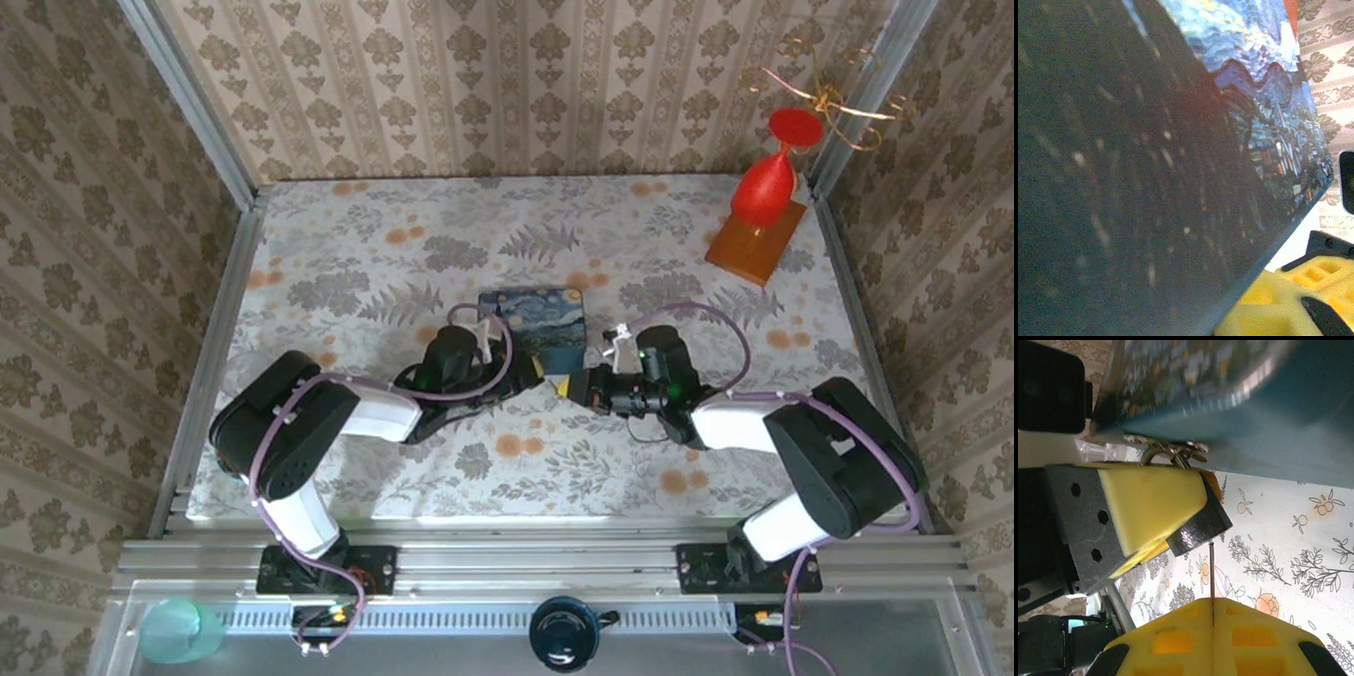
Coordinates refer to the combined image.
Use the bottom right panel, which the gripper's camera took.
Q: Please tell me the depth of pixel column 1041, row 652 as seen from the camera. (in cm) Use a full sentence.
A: The camera is separated from pixel column 1041, row 652 by 38.3 centimeters.
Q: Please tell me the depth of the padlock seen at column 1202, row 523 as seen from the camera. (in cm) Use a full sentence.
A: The camera is separated from the padlock seen at column 1202, row 523 by 11.6 centimeters.
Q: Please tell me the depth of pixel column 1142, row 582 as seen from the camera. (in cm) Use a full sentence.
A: The camera is separated from pixel column 1142, row 582 by 36.2 centimeters.
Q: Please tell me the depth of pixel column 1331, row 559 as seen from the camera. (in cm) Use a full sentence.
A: The camera is separated from pixel column 1331, row 559 by 12.3 centimeters.
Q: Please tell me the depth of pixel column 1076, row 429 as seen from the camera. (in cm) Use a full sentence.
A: The camera is separated from pixel column 1076, row 429 by 16.1 centimeters.
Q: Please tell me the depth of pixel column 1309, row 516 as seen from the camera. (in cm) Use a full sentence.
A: The camera is separated from pixel column 1309, row 516 by 13.5 centimeters.
